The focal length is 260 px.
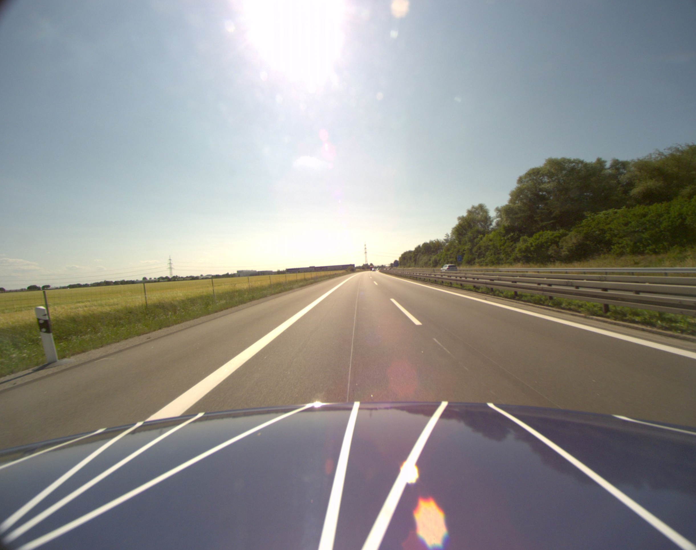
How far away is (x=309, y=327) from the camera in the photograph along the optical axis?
7565 millimetres

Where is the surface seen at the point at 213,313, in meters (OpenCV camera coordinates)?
(-5.70, 1.62, 11.30)

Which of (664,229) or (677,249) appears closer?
(677,249)

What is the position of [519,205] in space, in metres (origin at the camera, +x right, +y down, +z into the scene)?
(30.13, -12.27, 44.44)

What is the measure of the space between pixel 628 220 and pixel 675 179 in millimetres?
25074

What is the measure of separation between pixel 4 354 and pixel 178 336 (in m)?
3.66

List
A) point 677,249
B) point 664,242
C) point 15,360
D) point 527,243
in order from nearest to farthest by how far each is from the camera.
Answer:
point 15,360 < point 677,249 < point 664,242 < point 527,243

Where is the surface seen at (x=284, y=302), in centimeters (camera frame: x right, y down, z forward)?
(-335, 145, 1392)

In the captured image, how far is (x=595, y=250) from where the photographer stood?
92.1 ft

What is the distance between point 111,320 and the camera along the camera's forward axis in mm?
9771

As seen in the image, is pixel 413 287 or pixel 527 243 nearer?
pixel 413 287

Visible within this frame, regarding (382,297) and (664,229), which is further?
(664,229)

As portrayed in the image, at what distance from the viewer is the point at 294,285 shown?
2708cm

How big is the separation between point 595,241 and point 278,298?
34871 mm

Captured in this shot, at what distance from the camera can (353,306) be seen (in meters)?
11.3

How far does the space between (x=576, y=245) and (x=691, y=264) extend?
12.5 m

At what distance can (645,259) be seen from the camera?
22.3 meters

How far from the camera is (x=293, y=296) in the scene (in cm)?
1679

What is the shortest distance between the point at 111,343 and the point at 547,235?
4359 cm

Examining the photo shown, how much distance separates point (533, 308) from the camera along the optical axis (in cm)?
901

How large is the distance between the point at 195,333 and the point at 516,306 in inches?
436

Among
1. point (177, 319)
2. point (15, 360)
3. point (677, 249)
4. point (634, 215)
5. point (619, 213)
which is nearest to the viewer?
point (15, 360)

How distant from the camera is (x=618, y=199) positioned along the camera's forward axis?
3856 cm
